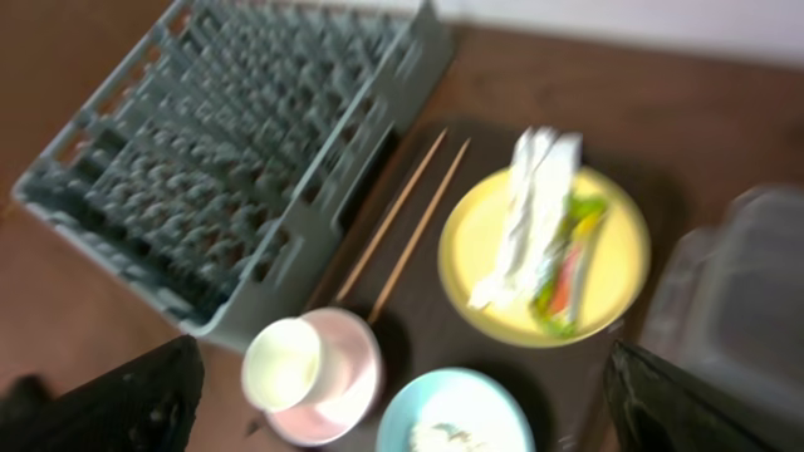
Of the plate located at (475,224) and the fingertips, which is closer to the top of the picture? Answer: the plate located at (475,224)
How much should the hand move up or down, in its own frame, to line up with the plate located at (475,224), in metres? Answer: down by 0.111 m
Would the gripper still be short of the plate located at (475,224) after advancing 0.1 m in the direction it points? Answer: yes
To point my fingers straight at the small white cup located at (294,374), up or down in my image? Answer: down
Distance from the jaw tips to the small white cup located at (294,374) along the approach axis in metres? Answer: 0.212 m
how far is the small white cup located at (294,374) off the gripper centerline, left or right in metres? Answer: left by 0.097 m
